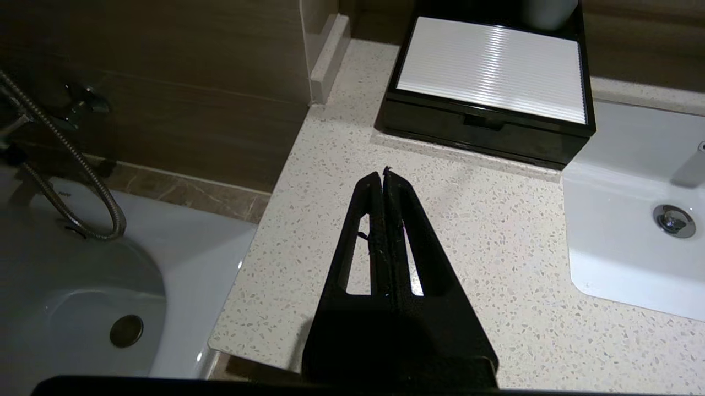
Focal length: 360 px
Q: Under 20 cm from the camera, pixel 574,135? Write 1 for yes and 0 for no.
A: 0
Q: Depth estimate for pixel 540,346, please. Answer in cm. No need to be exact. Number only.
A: 31
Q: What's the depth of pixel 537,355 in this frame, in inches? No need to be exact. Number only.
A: 12
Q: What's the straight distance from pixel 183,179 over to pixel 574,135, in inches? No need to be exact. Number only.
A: 27
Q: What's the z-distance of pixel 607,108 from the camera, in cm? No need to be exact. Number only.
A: 48
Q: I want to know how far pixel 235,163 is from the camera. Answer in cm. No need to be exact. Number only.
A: 64
